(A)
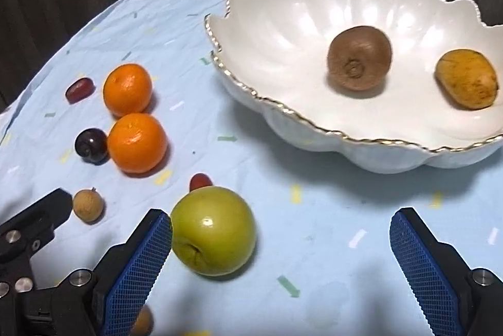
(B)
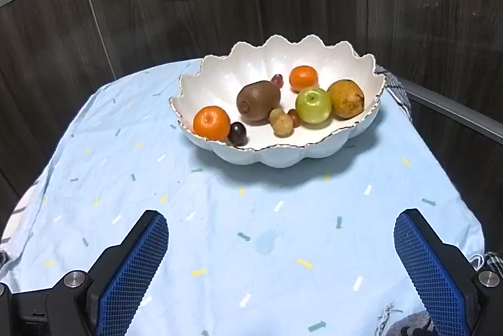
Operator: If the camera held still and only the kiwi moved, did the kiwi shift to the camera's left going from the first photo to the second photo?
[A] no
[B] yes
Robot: B
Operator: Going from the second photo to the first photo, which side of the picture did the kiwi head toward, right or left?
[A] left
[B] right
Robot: B
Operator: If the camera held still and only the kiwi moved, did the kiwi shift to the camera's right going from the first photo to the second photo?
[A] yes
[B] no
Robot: B
